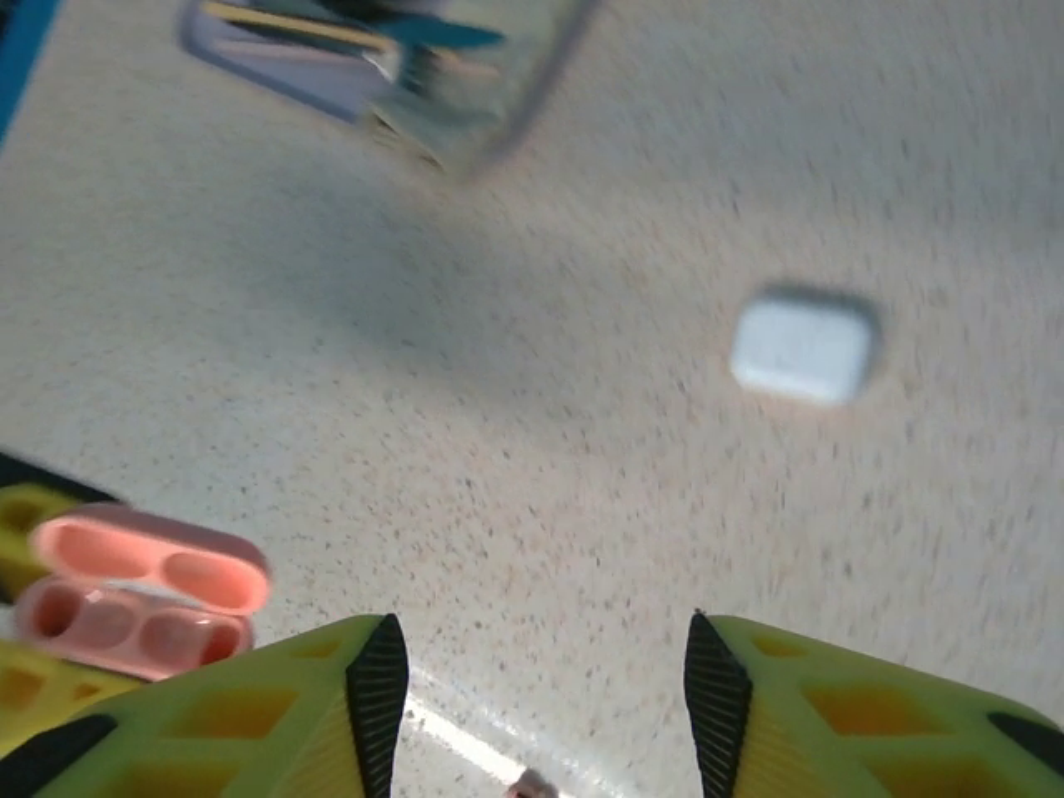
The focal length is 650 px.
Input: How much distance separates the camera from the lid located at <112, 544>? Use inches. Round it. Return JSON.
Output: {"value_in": 7}
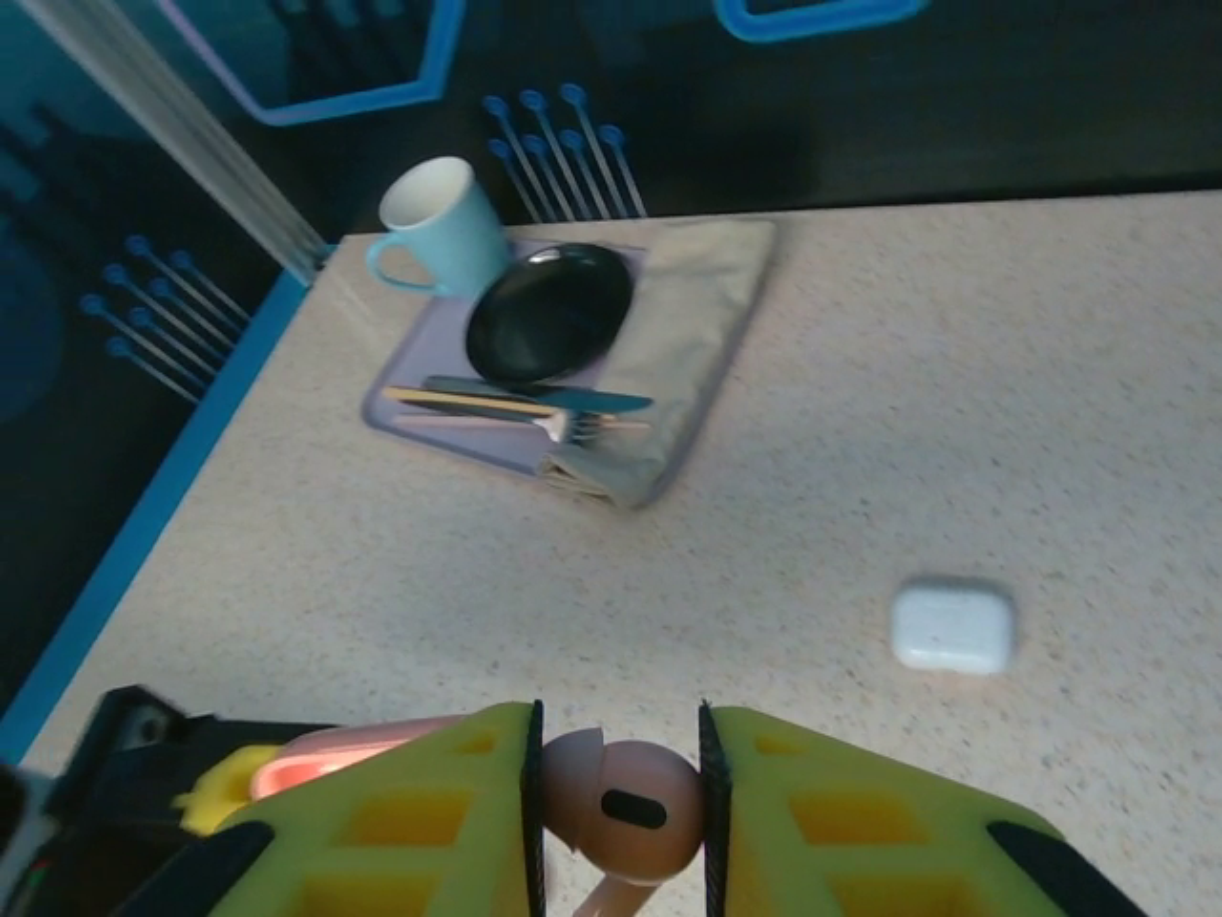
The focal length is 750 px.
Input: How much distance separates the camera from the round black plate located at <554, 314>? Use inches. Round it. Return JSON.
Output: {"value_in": 24}
